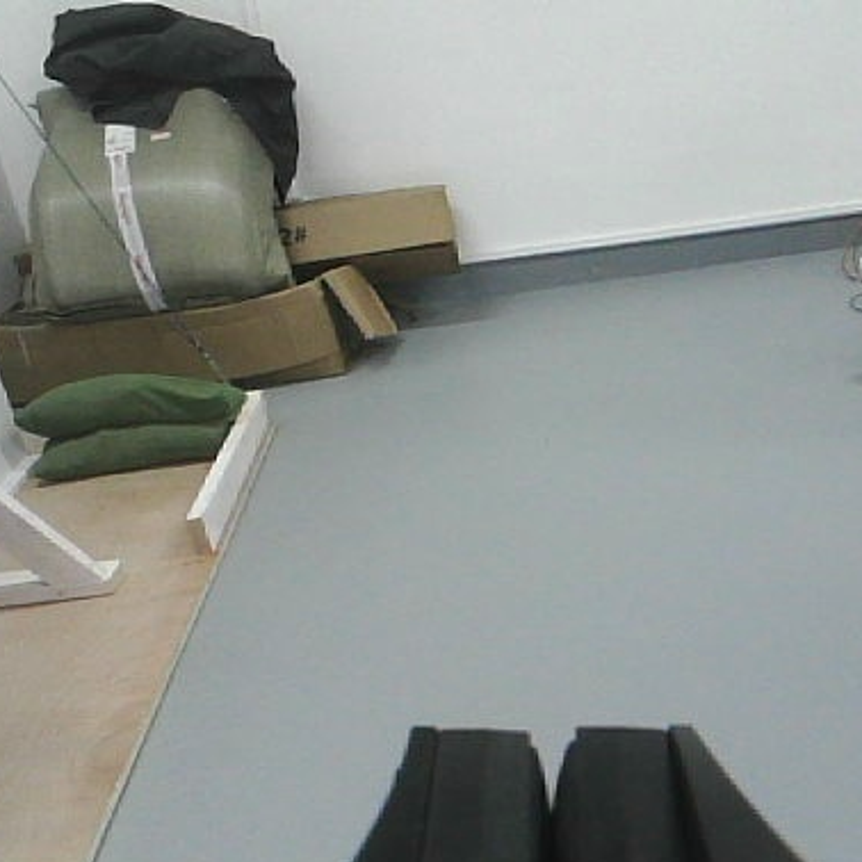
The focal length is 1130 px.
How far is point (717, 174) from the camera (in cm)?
330.4
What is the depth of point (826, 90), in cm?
321.0
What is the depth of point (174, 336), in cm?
284.5
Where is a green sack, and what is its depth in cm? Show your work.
Location: (78, 409)
Edge pixels: (16, 413), (240, 391)
Size in pixels = sqrt((240 - 16)^2 + (413 - 391)^2) = 225 px
Real size: about 47.5 cm
Depth = focal length * real size / size in pixels = 1130 * 47.5 / 225 = 238.6 cm
